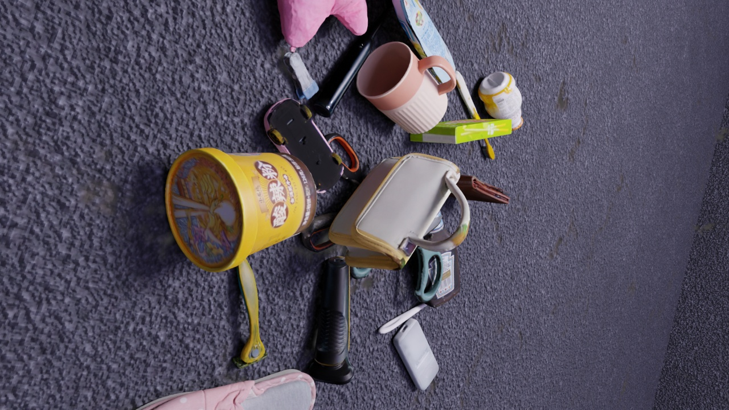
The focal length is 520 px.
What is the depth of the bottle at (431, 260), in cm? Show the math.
Edge pixels: (439, 213), (446, 301)
Physical span across the line of sight ≈ 14.1 cm
Span in the image = √((446 − 439)² + (301 − 213)²) = 88 px
Depth = focal length × physical span / span in the image = 520 × 14.1 / 88 = 83.3 cm
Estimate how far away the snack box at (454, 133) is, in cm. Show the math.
Edge pixels: (409, 136), (511, 126)
Physical span across the line of sight ≈ 15.9 cm
Span in the image = √((511 − 409)² + (136 − 126)²) = 102 px
Depth = focal length × physical span / span in the image = 520 × 15.9 / 102 = 81.1 cm
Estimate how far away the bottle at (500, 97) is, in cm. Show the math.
Edge pixels: (490, 74), (517, 129)
Physical span across the line of sight ≈ 10.7 cm
Span in the image = √((517 − 490)² + (129 − 74)²) = 61 px
Depth = focal length × physical span / span in the image = 520 × 10.7 / 61 = 91.2 cm
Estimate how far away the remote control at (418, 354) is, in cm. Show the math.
Edge pixels: (401, 326), (430, 384)
Physical span across the line of sight ≈ 10.6 cm
Span in the image = √((430 − 401)² + (384 − 326)²) = 65 px
Depth = focal length × physical span / span in the image = 520 × 10.6 / 65 = 84.8 cm
